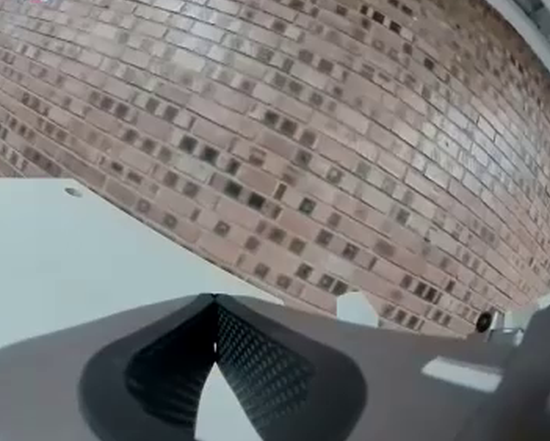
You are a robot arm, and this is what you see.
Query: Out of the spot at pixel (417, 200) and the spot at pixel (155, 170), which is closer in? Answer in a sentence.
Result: Between the spot at pixel (417, 200) and the spot at pixel (155, 170), the one closer to the camera is the spot at pixel (155, 170).
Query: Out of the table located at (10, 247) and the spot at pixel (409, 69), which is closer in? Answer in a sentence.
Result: Between the table located at (10, 247) and the spot at pixel (409, 69), the one closer to the camera is the table located at (10, 247).
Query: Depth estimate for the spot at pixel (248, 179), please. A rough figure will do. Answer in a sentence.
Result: Measured from the camera, the spot at pixel (248, 179) is 69 centimetres away.
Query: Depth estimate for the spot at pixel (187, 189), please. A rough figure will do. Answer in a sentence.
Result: From where the picture was taken, the spot at pixel (187, 189) is about 67 centimetres away.
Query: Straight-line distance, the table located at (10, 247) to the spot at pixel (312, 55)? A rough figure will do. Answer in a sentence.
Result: As the crow flies, the table located at (10, 247) to the spot at pixel (312, 55) is 91 centimetres.
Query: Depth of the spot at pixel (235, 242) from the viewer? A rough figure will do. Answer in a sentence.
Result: Relative to the camera, the spot at pixel (235, 242) sits at a depth of 72 centimetres.
